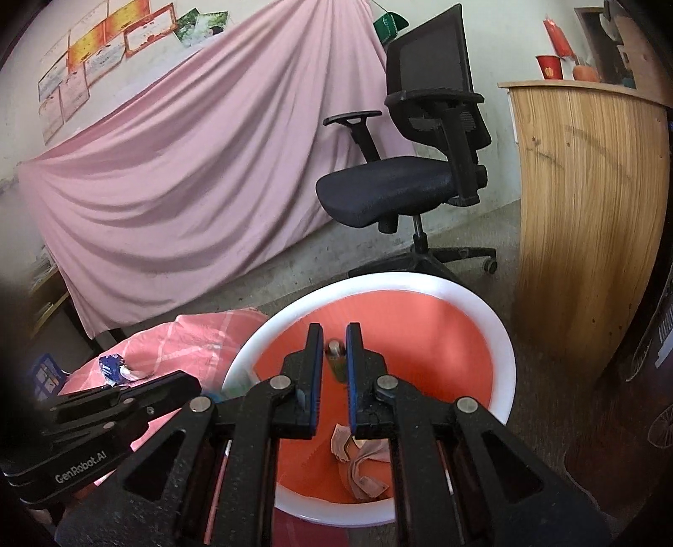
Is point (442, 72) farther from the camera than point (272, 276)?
Nope.
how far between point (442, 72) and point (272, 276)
1085 mm.
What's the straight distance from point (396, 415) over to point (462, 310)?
208 mm.
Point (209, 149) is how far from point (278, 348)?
886 mm.
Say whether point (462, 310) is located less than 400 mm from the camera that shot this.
Yep.
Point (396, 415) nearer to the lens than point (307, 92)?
Yep.
